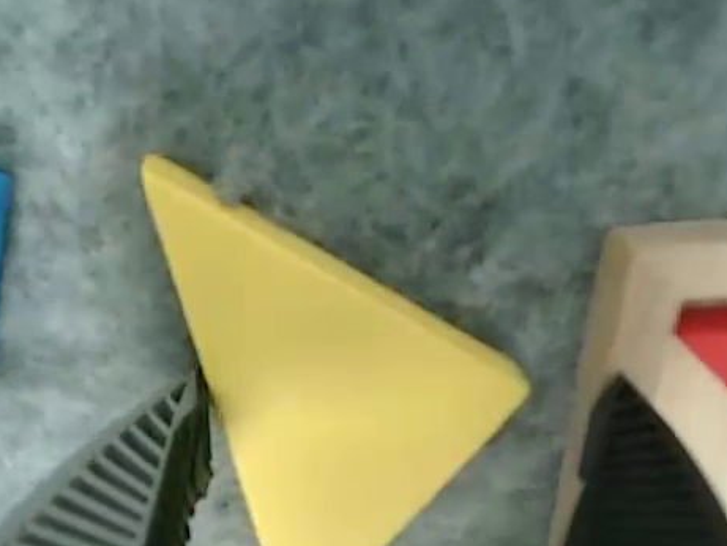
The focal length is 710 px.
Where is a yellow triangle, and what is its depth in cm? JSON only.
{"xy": [354, 400], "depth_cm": 11.2}
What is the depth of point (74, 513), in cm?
9.0
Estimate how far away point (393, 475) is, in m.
0.119
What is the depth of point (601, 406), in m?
0.109
